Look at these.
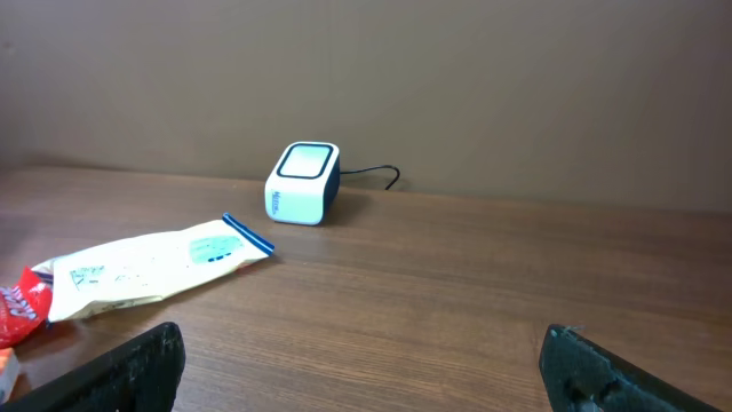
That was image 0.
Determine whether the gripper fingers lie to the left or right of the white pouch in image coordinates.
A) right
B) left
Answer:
A
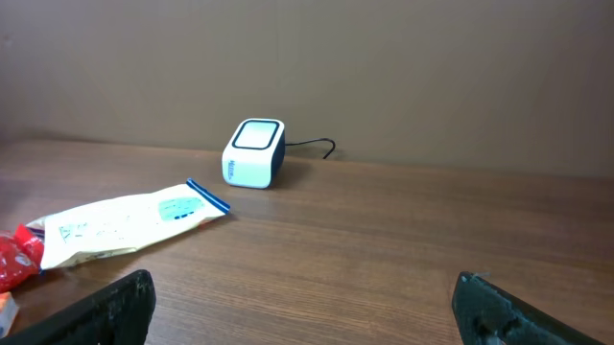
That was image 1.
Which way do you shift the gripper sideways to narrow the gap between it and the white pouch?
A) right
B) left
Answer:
B
